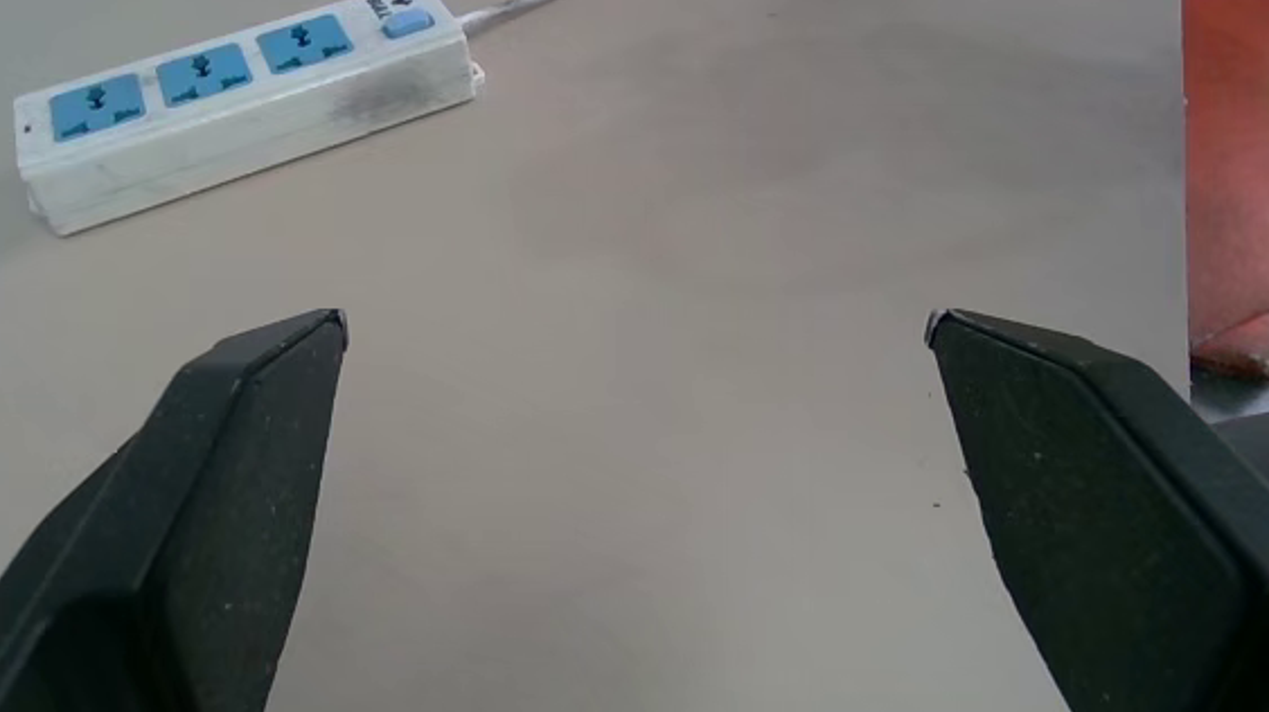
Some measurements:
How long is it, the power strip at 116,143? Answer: around 173 mm
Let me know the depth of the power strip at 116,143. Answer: around 331 mm
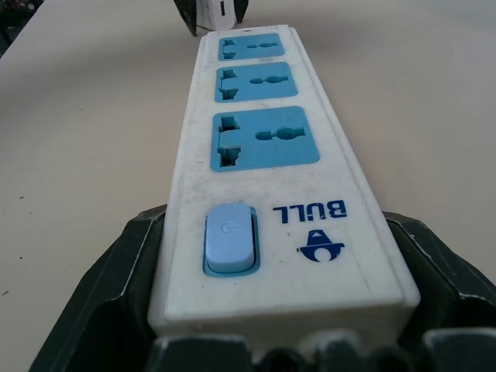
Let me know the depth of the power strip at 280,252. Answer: around 67 mm
